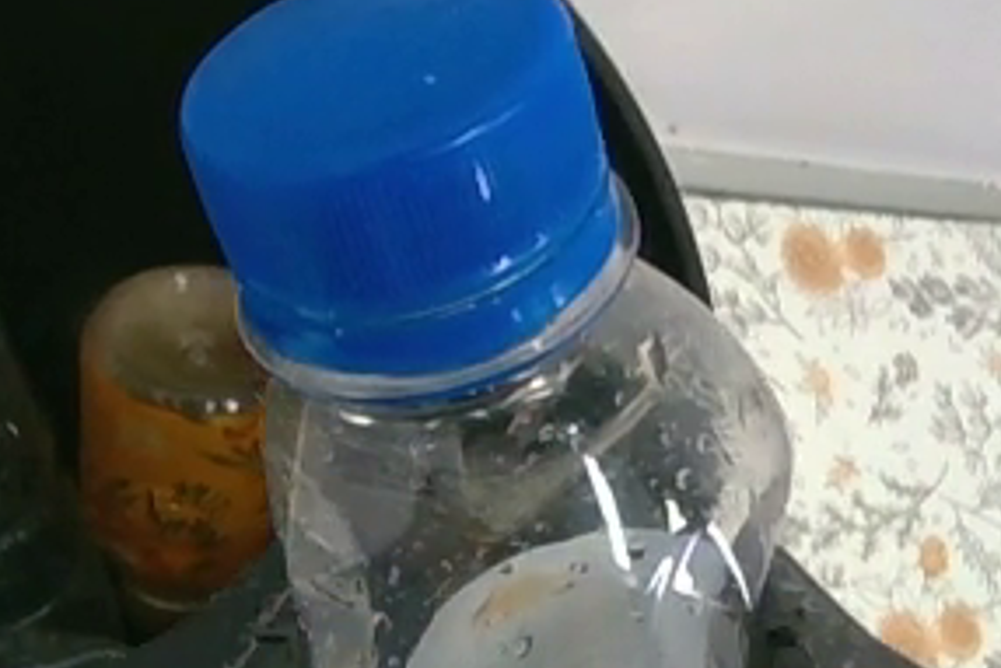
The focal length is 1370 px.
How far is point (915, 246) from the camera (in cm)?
75.3
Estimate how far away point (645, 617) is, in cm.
11.4
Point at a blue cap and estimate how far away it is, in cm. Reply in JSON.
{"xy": [411, 190], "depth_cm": 9.5}
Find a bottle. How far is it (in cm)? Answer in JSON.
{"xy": [526, 452], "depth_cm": 11.0}
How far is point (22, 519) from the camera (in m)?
0.349
